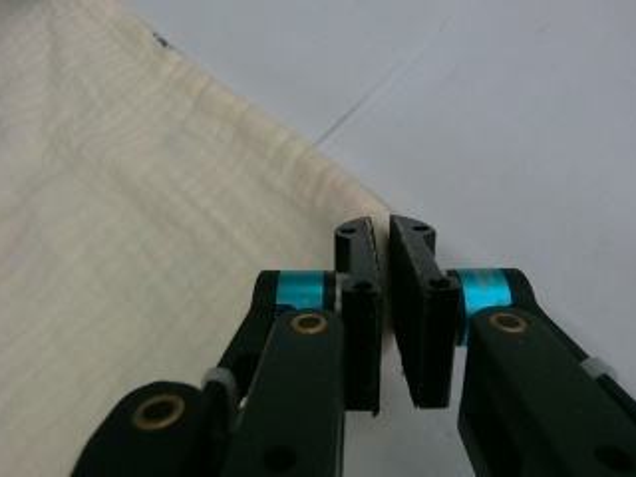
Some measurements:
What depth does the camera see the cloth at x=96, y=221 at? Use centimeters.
16.9 centimeters

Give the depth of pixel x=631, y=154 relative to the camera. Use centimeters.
13.0 centimeters

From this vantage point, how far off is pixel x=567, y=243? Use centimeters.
12.3 centimeters

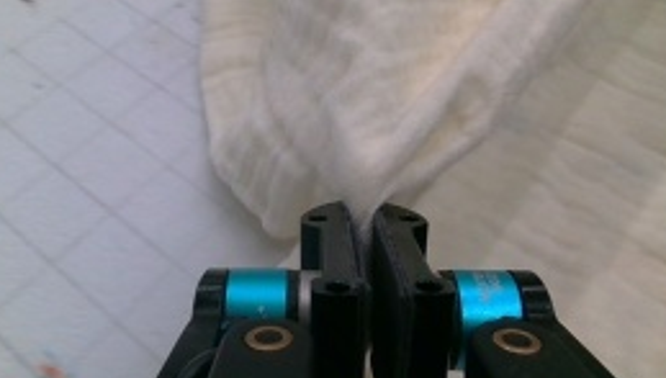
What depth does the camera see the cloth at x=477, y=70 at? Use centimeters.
13.1 centimeters

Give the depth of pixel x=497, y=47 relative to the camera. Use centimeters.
13.4 centimeters

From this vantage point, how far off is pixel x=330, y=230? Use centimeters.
9.8 centimeters

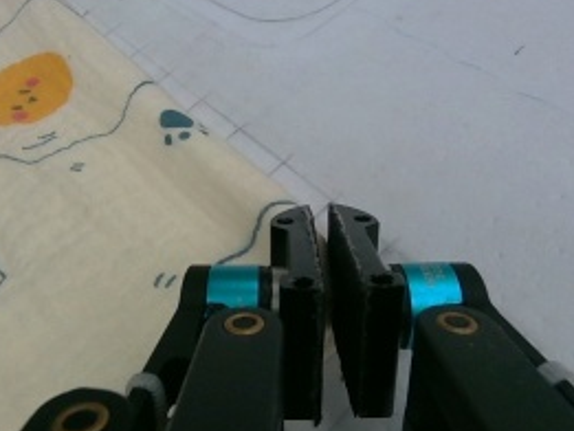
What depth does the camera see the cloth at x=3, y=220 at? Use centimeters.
14.5 centimeters

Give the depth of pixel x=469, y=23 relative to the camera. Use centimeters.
15.1 centimeters

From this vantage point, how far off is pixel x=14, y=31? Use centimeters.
19.4 centimeters

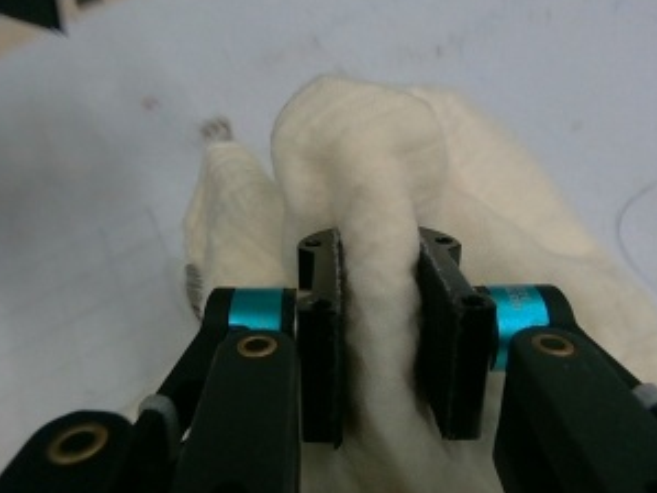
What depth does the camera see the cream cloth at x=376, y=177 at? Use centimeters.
10.7 centimeters

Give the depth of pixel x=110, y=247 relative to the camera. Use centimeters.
20.7 centimeters

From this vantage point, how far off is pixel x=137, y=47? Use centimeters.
28.9 centimeters

